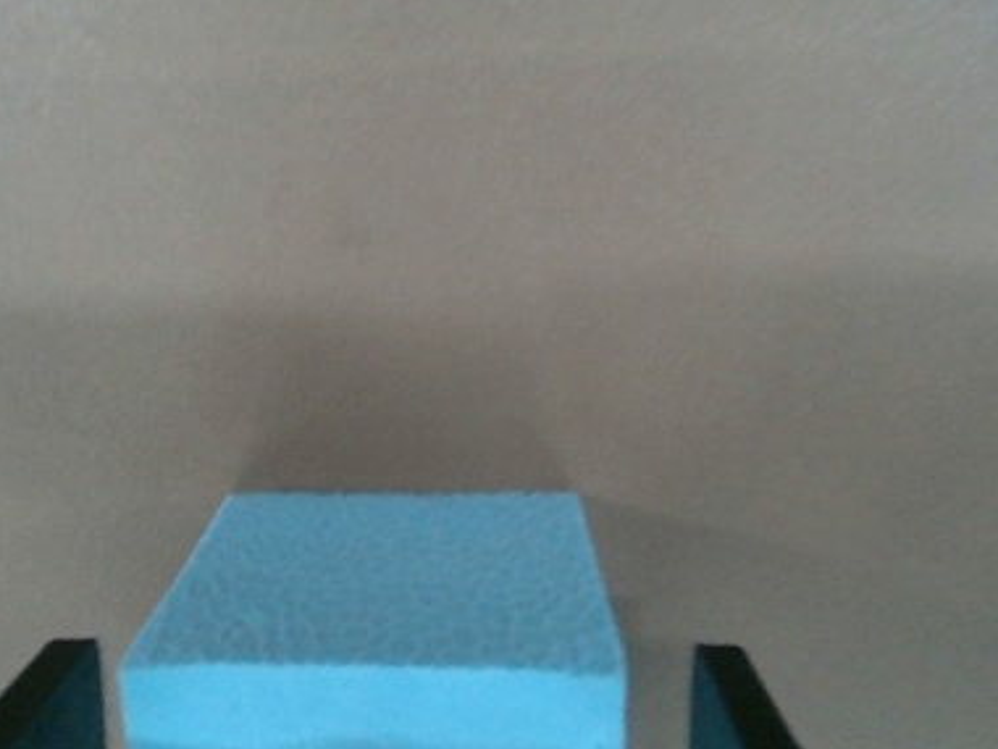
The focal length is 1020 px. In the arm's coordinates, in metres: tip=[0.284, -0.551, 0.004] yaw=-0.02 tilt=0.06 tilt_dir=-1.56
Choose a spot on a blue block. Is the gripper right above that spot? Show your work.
Blue block: pixel (379, 681)
Going straight down, the gripper lands at: (396, 703)
Gap right in the picture ≈ 0.001 m
Gap up in the picture ≈ 0.029 m
Picture right, in the arm's axes = (cos(yaw), sin(yaw)) = (cos(-0.02), sin(-0.02)) = (1.000, -0.020)
Picture up, in the arm's axes = (-sin(yaw), cos(yaw)) = (0.020, 1.000)
Move = gap right * picture right + gap up * picture up = 0.001 * (1.000, -0.020) + 0.029 * (0.020, 1.000) = (0.002, 0.029) m
Target = tip + move = (0.284, -0.551) + (0.002, 0.029) = (0.286, -0.522) m
Distance to move = sqrt(0.002^2 + 0.029^2) = 0.029 m
Lined up (within 0.02 m)? 0.029 >= 0.02, so no
